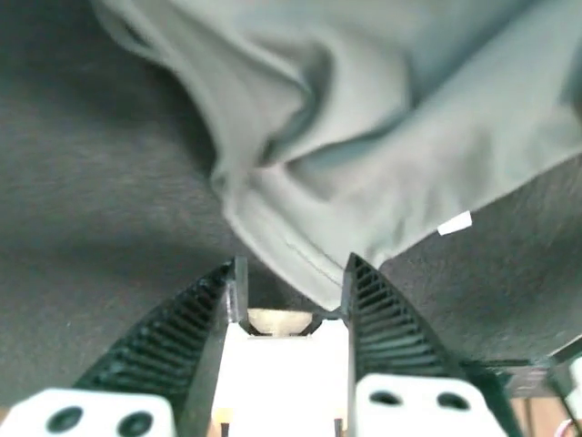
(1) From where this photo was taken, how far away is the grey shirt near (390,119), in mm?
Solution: 146 mm.
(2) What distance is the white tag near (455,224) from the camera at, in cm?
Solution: 17 cm.
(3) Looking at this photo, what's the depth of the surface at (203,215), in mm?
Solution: 175 mm.
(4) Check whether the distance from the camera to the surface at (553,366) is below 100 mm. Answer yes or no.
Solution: No.
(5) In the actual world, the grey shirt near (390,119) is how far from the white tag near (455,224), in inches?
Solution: 2 in.
